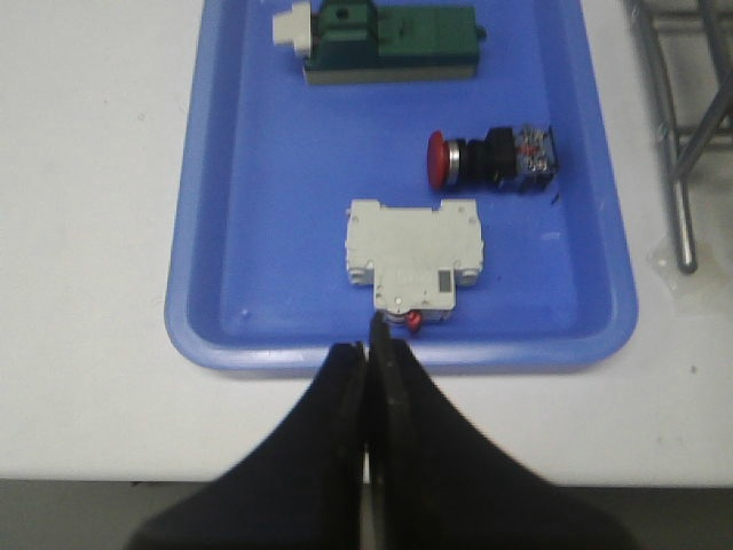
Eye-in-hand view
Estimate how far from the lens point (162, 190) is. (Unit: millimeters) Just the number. 383
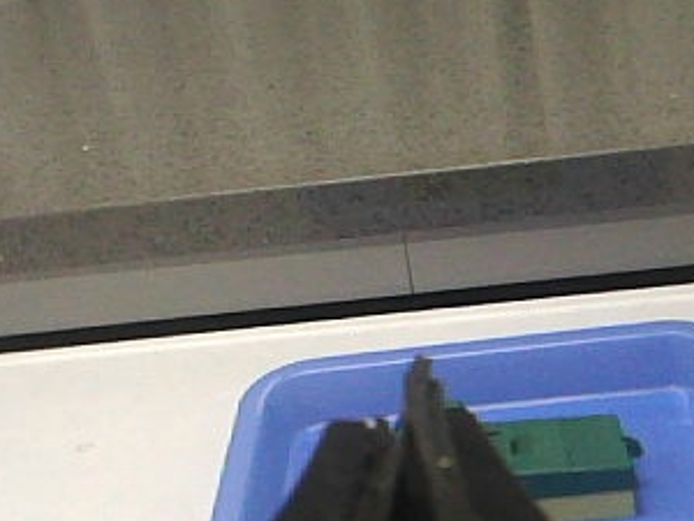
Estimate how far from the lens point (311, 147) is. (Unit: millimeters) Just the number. 760
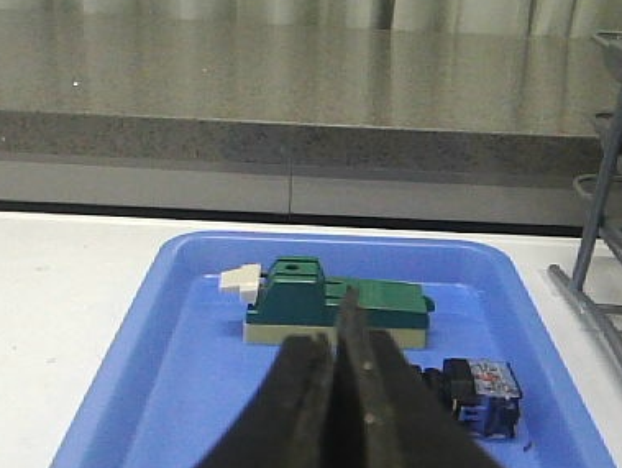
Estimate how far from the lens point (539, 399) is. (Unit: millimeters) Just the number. 460
